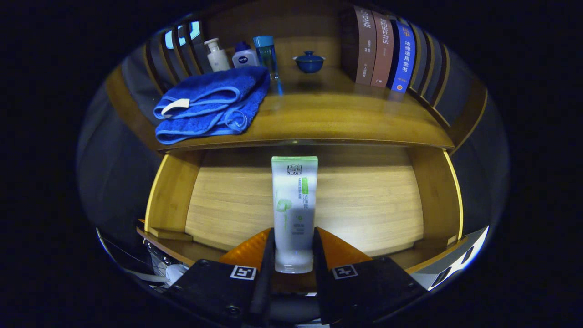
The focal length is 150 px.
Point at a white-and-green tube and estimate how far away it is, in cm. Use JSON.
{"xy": [294, 205], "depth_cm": 11.6}
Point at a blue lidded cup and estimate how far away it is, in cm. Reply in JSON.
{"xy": [309, 62], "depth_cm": 23.6}
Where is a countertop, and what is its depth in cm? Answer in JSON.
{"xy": [327, 118], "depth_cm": 18.6}
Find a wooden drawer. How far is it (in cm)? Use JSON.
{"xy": [173, 191], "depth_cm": 21.3}
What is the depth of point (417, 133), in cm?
16.2
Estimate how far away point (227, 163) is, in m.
0.302
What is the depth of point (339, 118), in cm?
18.4
